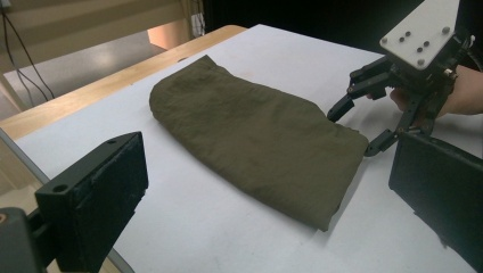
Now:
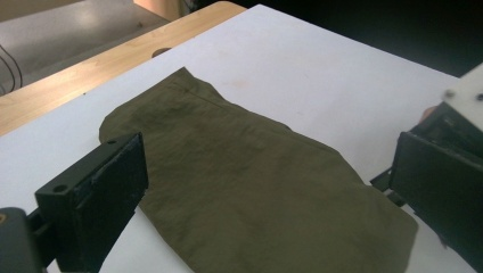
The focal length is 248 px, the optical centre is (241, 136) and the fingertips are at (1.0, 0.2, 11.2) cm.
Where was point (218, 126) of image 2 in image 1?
[231, 88]
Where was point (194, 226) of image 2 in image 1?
[218, 147]
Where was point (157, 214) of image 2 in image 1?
[192, 140]
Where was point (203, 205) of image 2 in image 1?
[223, 136]
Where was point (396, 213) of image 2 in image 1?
[353, 133]
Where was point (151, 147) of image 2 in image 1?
[186, 101]
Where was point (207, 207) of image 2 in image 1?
[227, 137]
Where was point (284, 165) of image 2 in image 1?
[278, 110]
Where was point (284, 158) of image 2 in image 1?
[279, 107]
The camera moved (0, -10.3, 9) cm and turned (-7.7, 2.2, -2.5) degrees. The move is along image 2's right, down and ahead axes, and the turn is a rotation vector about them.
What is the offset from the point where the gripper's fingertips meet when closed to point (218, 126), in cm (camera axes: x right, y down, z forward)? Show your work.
Match in image 1: (231, 88)
Lens distortion: small
Corrected for the turn = (231, 88) rotated by (7.7, -2.2, 2.5) degrees = (224, 52)
Parallax in y = 52 − 126 = -74 px
Pixels from centre = 52 − 136 = -84 px
Depth = (focal length × move down − pixels from centre × move ahead) / parallax = (248 × (-10.3) − (-84) × 9) / (-74) = (-2554.4 − (-756)) / (-74) = -1798.4 / (-74) = 24.3 cm
Right of the camera = (x − centre x) × depth / focal length = (218 − 241) × 24.3 / 248 = -2.3 cm
Down from the camera = (y − centre y) × depth / focal length = (126 − 136) × 24.3 / 248 = -1.0 cm
From the fingertips = (right, down, depth) − fingertips = (-2.3, -1.0, 24.3) − (1.0, 0.2, 11.2) = (-3.3, -1.2, 13.1) cm
Would the fingertips close on that exact spot? no
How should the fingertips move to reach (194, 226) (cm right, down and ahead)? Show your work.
Match in image 1: (218, 147)
Lens distortion: small
Corrected for the turn = (218, 147) rotated by (7.7, -2.2, 2.5) degrees = (209, 112)
Parallax in y = 112 − 226 = -114 px
Pixels from centre = 112 − 136 = -24 px
Depth = (focal length × move down − pixels from centre × move ahead) / parallax = (248 × (-10.3) − (-24) × 9) / (-114) = (-2554.4 − (-216)) / (-114) = -2338.4 / (-114) = 20.5 cm
Right of the camera = (x − centre x) × depth / focal length = (194 − 241) × 20.5 / 248 = -3.9 cm
Down from the camera = (y − centre y) × depth / focal length = (226 − 136) × 20.5 / 248 = 7.4 cm
From the fingertips = (right, down, depth) − fingertips = (-3.9, 7.4, 20.5) − (1.0, 0.2, 11.2) = (-4.9, 7.2, 9.3) cm
Would the fingertips close on that exact spot? no
